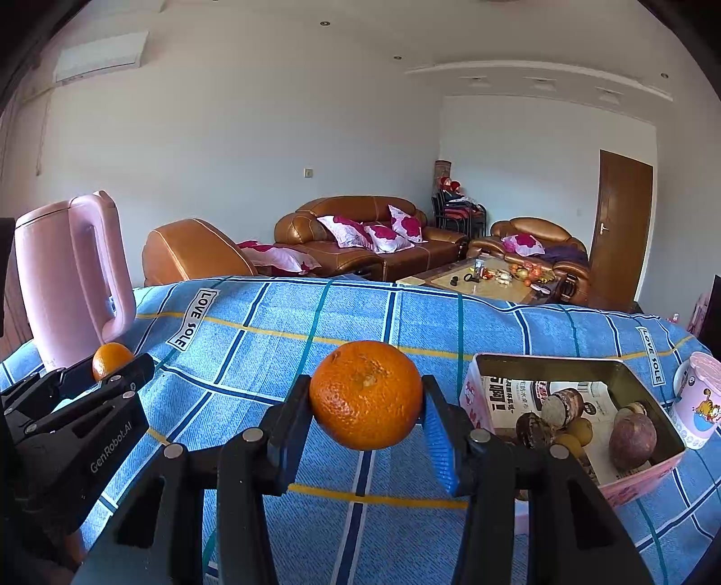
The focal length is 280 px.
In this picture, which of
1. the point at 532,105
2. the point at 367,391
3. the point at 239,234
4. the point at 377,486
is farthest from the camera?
the point at 532,105

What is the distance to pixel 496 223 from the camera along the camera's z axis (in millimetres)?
3408

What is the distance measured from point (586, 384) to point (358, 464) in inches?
10.19

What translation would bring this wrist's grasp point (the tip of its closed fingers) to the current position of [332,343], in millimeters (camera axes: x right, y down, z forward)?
(-33, -3, 152)

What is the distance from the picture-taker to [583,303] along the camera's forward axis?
7.565 ft

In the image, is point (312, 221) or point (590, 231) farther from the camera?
point (590, 231)

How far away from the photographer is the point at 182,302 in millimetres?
313

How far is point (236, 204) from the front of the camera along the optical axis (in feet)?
6.64

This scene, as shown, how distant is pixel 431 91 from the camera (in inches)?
129.17

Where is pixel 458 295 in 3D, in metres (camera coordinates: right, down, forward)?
(0.112, -0.017, 0.313)

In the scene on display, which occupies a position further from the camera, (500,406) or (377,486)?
(500,406)

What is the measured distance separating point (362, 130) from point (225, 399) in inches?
129.19

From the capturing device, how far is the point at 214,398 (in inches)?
8.76

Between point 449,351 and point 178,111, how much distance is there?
2.40 m

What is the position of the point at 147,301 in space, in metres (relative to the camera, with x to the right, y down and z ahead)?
(-0.333, -0.013, 0.331)

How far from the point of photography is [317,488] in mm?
154

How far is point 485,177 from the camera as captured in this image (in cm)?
355.0

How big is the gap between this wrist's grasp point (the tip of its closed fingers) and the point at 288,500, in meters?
0.10

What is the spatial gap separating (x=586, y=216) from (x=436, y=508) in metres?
4.24

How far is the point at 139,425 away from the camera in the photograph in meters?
0.08

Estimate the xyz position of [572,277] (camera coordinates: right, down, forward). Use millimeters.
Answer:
(2248, -350, 2338)

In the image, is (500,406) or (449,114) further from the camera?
(449,114)

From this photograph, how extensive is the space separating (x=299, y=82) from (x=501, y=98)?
3.07 meters

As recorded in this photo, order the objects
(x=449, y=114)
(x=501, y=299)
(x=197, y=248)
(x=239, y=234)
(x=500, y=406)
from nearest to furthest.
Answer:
(x=500, y=406), (x=197, y=248), (x=501, y=299), (x=239, y=234), (x=449, y=114)

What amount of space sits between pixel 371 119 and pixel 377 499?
351.7 centimetres

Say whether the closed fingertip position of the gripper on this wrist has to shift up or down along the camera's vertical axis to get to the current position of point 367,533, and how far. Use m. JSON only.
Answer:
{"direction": "down", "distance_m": 0.095}

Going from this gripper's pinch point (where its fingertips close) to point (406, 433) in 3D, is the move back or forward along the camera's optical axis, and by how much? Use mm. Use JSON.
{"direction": "back", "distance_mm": 35}
